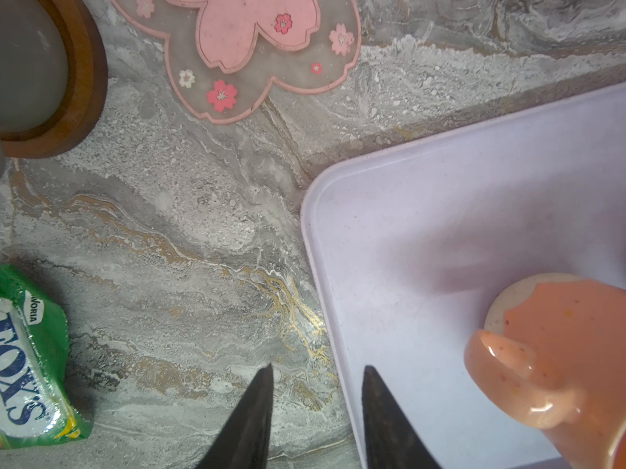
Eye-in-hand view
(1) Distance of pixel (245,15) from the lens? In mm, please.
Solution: Estimated at 156 millimeters.
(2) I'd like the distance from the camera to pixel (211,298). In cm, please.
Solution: That's 19.4 centimeters.
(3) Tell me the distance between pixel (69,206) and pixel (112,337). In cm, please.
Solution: That's roughly 9.3 centimeters.
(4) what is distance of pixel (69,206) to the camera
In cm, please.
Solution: That's 18.1 centimeters.
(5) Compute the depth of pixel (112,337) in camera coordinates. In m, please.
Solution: Maybe 0.200 meters.
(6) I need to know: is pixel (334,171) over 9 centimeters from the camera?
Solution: yes
